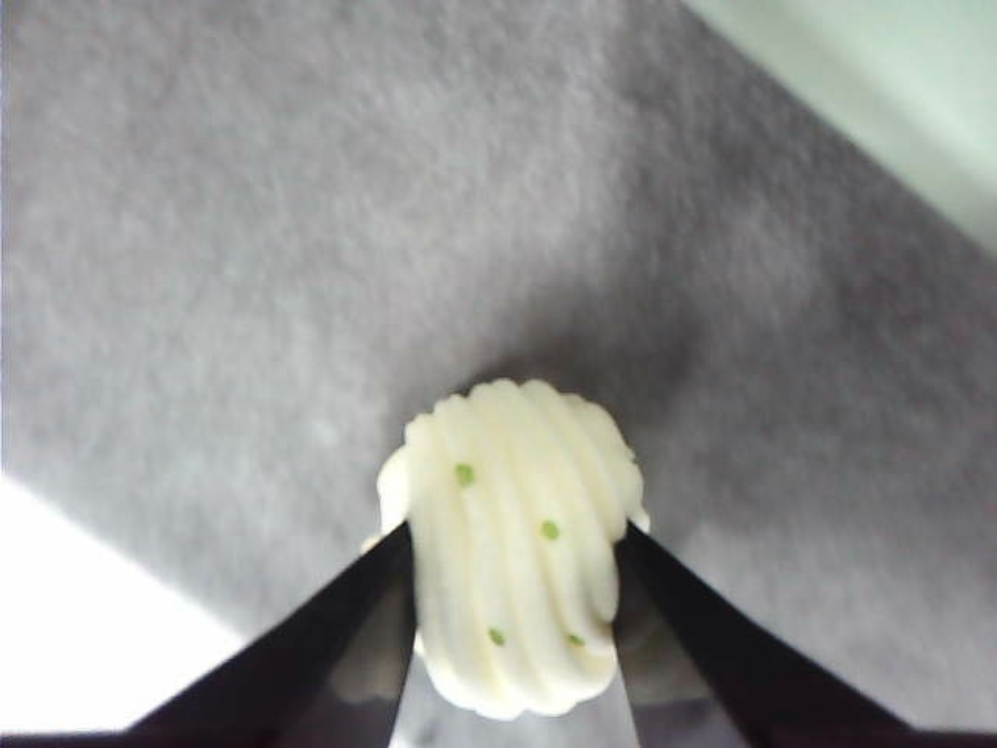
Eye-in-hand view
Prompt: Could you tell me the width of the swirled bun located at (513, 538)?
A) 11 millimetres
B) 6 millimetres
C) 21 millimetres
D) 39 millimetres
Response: D)

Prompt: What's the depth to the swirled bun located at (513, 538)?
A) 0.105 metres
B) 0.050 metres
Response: A)

